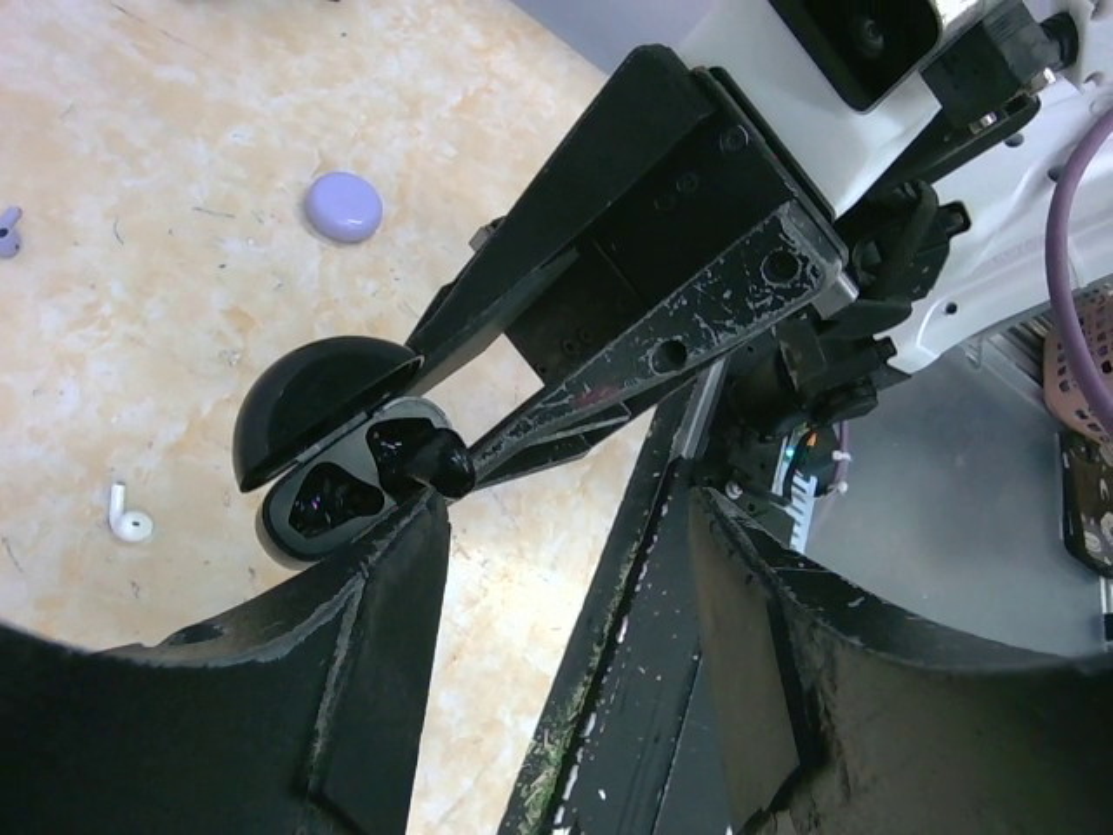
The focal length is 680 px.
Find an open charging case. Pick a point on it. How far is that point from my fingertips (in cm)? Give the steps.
Where the fingertips would meet: pixel (569, 506), depth ≈ 14.9 cm
Open charging case: pixel (322, 409), depth ≈ 13.5 cm
Forward = object depth - fingertip depth = 13.5 - 14.9 = -1.4 cm
Right of the fingertips ≈ -4.9 cm
Down from the fingertips ≈ -2.1 cm
Total distance = √(forward² + right² + down²) = √((-1.4)² + (-4.9)² + (-2.1)²) = 5.5 cm
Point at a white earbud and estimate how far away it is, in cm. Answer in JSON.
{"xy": [127, 515], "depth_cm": 34.0}
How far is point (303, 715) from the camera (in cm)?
7.1
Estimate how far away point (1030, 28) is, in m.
0.128
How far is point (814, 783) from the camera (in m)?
0.072
